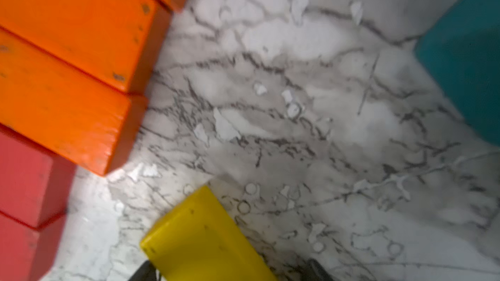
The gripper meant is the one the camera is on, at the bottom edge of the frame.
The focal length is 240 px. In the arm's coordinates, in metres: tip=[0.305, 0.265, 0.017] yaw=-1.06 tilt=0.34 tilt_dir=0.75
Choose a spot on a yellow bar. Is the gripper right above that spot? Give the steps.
Yellow bar: at (222, 274)
Where the gripper would land: (232, 278)
Error right in the picture ≈ -0.004 m
Error up in the picture ≈ 0.008 m
Picture right, in the arm's axes = (cos(yaw), sin(yaw)) = (cos(-1.06), sin(-1.06)) = (0.489, -0.872)
Picture up, in the arm's axes = (-sin(yaw), cos(yaw)) = (0.872, 0.489)
Move = error right × picture right + error up × picture up = -0.004 × (0.489, -0.872) + 0.008 × (0.872, 0.489) = (0.005, 0.007) m
Goal = tip + move = (0.305, 0.265) + (0.005, 0.007) = (0.310, 0.272) m
Length of the move = √(0.005² + 0.007²) = 0.009 m
Lined up (within 0.02 m)? 0.009 < 0.02, so yes
